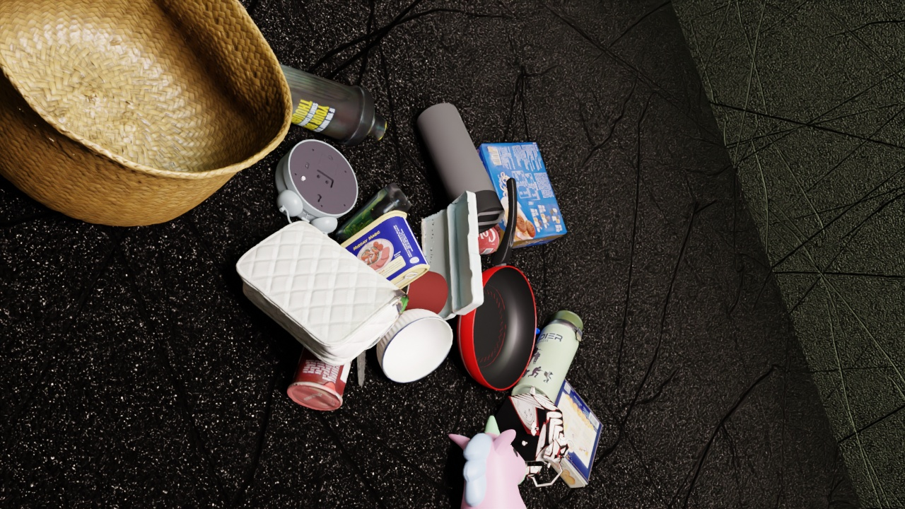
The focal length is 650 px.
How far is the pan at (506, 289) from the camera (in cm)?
110.3
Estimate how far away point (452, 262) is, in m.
1.041
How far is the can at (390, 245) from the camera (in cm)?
95.3
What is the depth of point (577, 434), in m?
1.183
